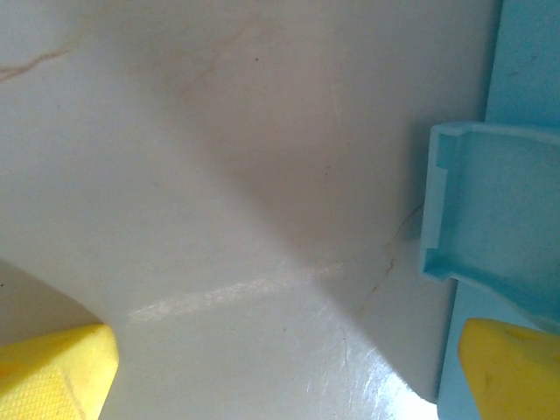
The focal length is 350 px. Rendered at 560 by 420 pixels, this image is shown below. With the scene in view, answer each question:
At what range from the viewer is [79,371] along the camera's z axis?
0.259 ft

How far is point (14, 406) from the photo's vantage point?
61mm

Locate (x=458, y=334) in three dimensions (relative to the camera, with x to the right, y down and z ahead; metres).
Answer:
(0.070, 0.050, 0.135)

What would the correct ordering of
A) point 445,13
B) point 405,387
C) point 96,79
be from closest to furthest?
point 96,79 < point 445,13 < point 405,387

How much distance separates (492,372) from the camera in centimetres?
8.0

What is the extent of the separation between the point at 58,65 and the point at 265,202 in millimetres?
54

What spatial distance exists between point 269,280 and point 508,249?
0.222 ft

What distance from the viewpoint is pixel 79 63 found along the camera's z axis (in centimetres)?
6.8

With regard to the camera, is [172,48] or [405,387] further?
[405,387]

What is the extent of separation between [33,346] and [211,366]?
4.9 centimetres

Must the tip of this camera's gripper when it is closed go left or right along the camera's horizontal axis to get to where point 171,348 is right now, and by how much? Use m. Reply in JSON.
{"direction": "left", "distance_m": 0.033}

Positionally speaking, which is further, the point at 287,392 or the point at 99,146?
the point at 287,392

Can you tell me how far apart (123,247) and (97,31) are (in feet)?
0.156

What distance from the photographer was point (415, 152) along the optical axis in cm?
10.3

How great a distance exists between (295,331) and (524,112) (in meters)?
0.092

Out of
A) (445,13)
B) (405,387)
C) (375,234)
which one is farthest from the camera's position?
(405,387)

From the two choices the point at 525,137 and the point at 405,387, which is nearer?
the point at 525,137

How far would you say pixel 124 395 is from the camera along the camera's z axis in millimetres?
100

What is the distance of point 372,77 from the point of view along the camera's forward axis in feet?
0.294

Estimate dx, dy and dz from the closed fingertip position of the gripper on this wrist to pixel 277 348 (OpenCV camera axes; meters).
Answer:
(-0.002, 0.011, 0.021)

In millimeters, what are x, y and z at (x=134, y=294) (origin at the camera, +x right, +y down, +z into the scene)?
(-38, 22, 90)

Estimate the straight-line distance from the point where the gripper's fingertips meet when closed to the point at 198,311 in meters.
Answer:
0.026

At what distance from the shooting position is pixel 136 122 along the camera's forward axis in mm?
75

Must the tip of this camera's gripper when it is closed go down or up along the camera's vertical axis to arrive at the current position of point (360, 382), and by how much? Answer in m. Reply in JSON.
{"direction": "down", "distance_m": 0.034}

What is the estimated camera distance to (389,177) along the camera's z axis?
4.08 inches

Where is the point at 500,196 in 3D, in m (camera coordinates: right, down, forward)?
(0.060, -0.004, 0.094)
